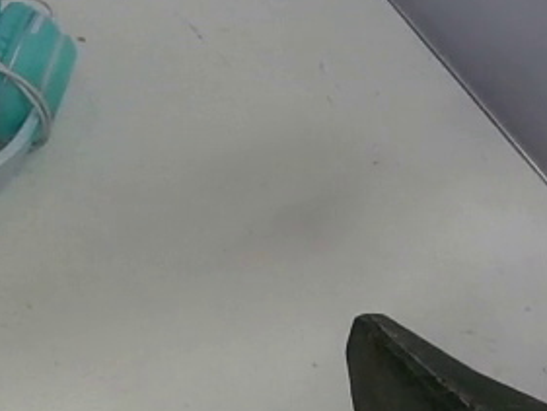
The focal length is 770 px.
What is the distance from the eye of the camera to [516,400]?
103 millimetres

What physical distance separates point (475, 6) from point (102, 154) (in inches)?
19.85

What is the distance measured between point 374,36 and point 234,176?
29.1 cm

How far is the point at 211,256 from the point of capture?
526mm

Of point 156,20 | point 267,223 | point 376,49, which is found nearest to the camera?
point 267,223

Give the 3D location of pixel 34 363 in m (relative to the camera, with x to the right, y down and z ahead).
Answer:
(-0.135, 0.089, 0.415)

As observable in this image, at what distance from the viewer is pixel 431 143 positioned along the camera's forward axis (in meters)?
0.737

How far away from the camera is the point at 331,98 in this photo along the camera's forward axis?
69.9cm

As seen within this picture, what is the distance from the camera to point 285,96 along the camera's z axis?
66.8 centimetres

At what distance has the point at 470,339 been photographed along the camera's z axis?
0.609 metres

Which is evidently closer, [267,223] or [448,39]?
[267,223]

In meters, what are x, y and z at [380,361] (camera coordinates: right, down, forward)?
(0.018, 0.026, 0.131)

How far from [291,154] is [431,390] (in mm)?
526

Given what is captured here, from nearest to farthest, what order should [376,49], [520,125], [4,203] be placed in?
[4,203] → [376,49] → [520,125]

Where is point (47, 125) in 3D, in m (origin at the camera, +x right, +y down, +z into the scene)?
(-0.141, -0.050, 0.466)

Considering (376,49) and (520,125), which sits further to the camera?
(520,125)

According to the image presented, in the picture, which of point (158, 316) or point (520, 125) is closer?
point (158, 316)

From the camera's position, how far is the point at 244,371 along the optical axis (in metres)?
0.486

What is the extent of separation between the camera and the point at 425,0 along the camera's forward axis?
90.1 cm

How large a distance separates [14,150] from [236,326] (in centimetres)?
18.2

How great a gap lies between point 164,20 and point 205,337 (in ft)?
0.963

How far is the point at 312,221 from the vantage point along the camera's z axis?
23.50 inches

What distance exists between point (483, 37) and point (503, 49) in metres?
0.025
